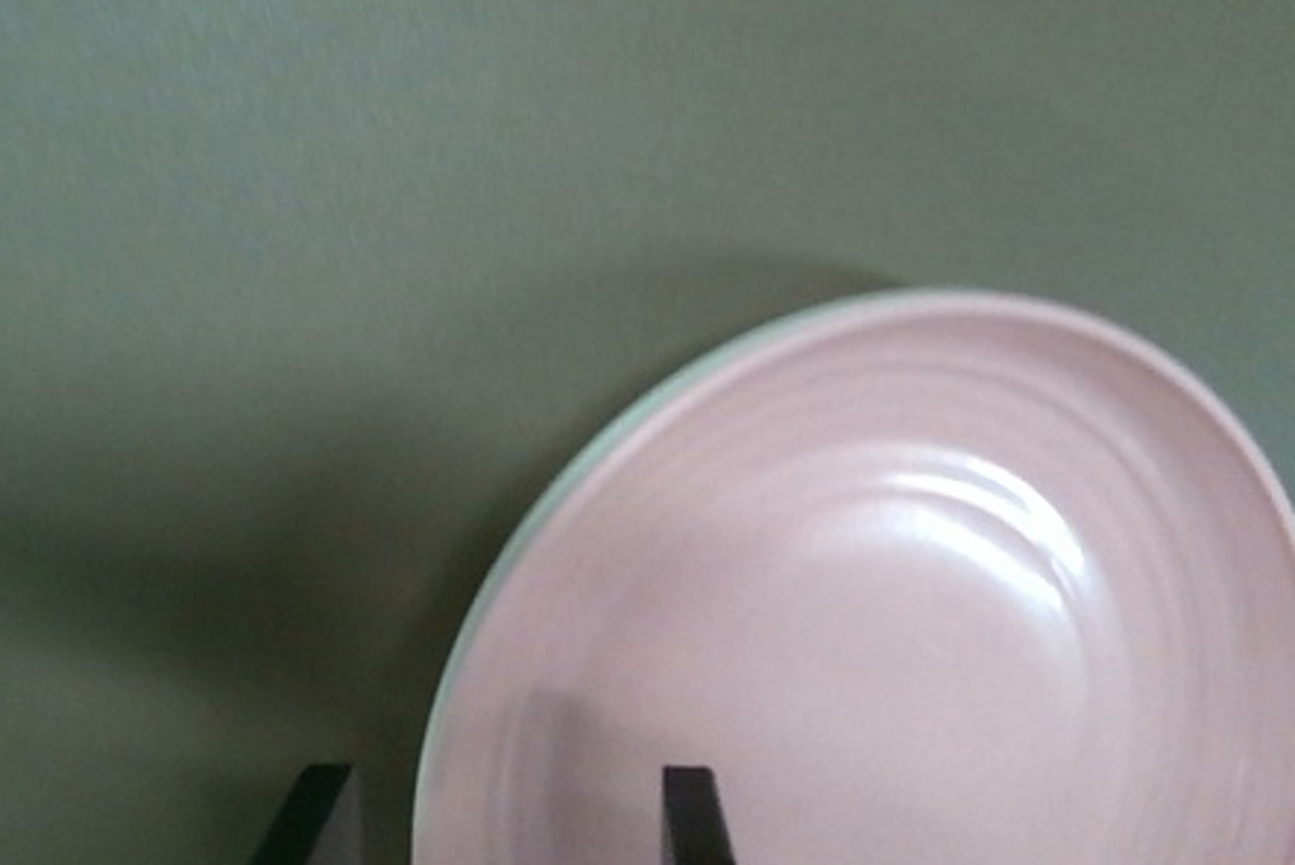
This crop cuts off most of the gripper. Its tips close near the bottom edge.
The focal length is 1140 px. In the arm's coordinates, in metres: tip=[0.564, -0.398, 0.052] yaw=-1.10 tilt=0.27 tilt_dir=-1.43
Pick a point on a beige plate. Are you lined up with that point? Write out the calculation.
Beige plate: pixel (514, 579)
Going straight down, the gripper lands at: (463, 718)
Offset right in the image: about 0.010 m
Offset up in the image: about 0.024 m
Image right, in the arm's axes = (cos(yaw), sin(yaw)) = (cos(-1.10), sin(-1.10)) = (0.454, -0.891)
Image up, in the arm's axes = (-sin(yaw), cos(yaw)) = (0.891, 0.454)
Move = offset right * image right + offset up * image up = 0.010 * (0.454, -0.891) + 0.024 * (0.891, 0.454) = (0.026, 0.002) m
Target = tip + move = (0.564, -0.398) + (0.026, 0.002) = (0.590, -0.396) m
Distance to move = sqrt(0.026^2 + 0.002^2) = 0.026 m
Lined up (within 0.02 m)? 0.026 >= 0.02, so no
